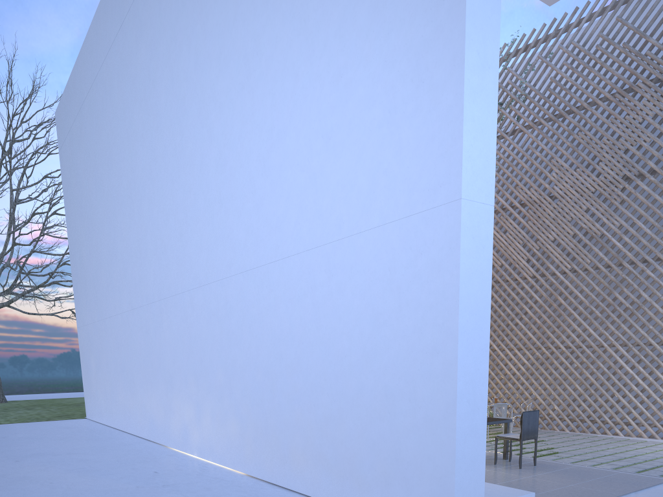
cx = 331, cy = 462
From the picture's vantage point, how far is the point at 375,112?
2327mm

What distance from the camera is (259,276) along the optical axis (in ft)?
11.0

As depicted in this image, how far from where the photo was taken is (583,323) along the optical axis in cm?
551

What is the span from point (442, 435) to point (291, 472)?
1303mm

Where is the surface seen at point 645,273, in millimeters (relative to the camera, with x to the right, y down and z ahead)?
(3563, -2150, 6051)

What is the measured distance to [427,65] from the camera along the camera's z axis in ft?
6.78

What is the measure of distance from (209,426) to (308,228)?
195cm

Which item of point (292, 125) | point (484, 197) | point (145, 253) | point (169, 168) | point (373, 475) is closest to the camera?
point (484, 197)

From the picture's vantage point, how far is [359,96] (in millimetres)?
2403

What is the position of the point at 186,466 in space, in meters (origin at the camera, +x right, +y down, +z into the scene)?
(-1.15, 0.03, 4.22)

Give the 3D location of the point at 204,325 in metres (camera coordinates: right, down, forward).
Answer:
(-0.99, -1.07, 4.15)

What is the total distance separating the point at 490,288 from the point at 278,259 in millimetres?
1448

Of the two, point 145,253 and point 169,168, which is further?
point 145,253

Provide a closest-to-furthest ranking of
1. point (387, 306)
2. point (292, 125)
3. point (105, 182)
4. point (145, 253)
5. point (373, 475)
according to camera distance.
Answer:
1. point (387, 306)
2. point (373, 475)
3. point (292, 125)
4. point (145, 253)
5. point (105, 182)

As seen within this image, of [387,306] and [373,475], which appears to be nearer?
[387,306]

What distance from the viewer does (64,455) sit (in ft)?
16.1

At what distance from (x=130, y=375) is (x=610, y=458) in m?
4.92

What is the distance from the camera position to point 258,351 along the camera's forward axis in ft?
11.4

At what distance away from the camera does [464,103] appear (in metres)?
1.95

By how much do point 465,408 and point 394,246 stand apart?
79 cm

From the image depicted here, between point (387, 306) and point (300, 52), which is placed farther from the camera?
point (300, 52)

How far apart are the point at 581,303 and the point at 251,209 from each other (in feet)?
12.6

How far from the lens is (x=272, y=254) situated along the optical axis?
3.19 meters
